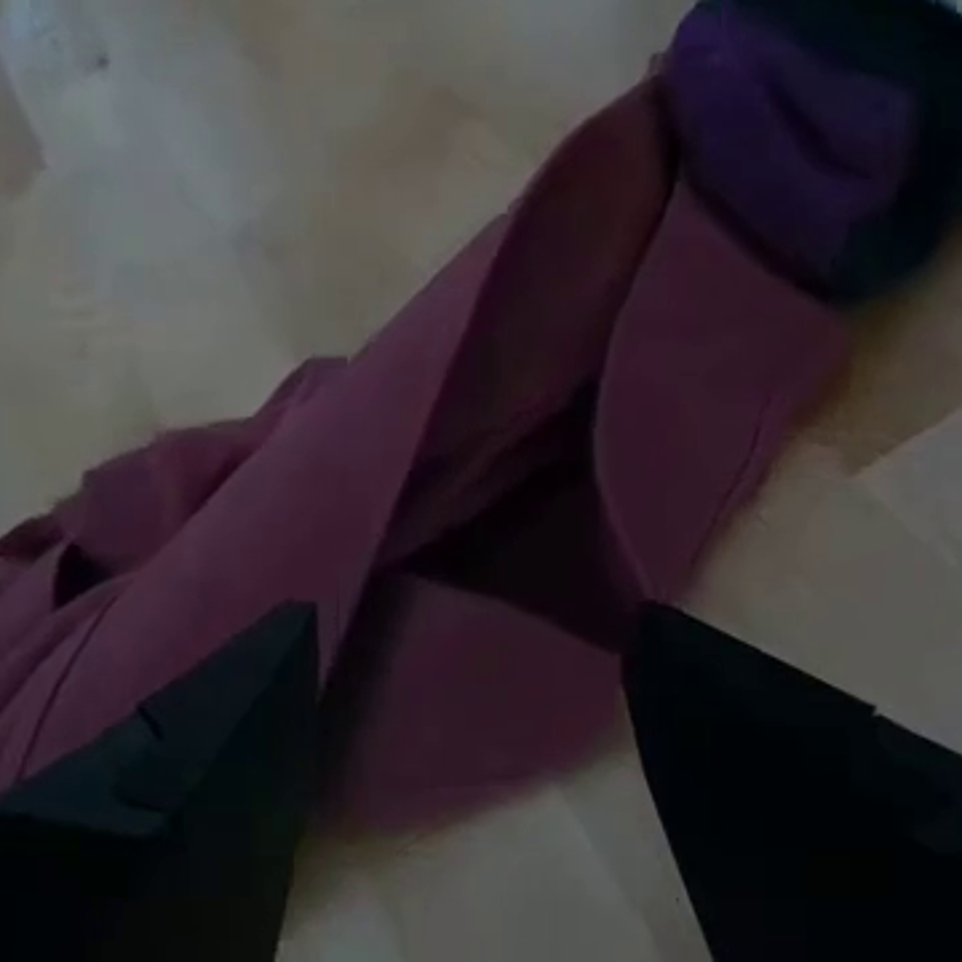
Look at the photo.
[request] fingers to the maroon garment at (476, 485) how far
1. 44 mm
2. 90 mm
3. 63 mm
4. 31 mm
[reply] 3
